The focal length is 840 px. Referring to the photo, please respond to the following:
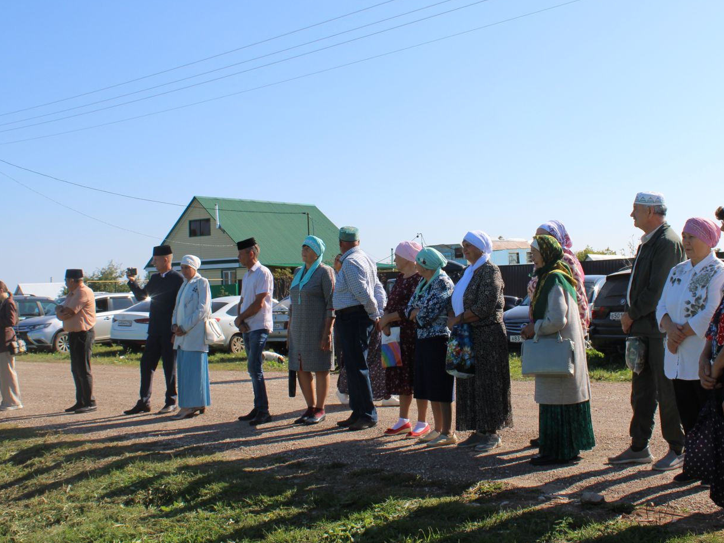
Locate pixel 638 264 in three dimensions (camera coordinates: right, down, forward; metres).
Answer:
(2.01, -0.05, 6.10)

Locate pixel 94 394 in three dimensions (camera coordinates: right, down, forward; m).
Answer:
(-4.02, 1.85, 12.73)

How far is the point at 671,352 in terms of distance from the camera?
540cm

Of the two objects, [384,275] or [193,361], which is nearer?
[193,361]

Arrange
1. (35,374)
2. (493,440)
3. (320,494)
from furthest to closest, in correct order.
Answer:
1. (35,374)
2. (493,440)
3. (320,494)

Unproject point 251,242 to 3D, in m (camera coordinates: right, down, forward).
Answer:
(-1.21, -0.32, 9.16)

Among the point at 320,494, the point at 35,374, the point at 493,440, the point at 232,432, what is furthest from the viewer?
the point at 35,374

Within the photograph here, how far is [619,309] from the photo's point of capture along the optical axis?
13.4 m

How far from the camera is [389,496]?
5.49 metres

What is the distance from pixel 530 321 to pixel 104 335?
19.1 m

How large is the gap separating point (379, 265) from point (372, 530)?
44811 mm

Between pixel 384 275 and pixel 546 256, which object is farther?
pixel 384 275

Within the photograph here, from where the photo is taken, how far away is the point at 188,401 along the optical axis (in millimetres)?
9645

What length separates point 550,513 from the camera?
4.84 m

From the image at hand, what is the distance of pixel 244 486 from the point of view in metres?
6.03

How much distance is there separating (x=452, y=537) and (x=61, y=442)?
507 cm

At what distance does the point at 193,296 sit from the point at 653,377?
5312 mm

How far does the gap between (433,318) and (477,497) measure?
2.21 meters

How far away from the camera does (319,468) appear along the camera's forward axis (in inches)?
258

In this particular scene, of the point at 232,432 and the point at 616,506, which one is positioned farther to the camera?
the point at 232,432

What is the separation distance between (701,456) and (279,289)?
30245 mm

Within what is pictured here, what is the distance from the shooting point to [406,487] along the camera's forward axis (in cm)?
575

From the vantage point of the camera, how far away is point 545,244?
6.35 metres
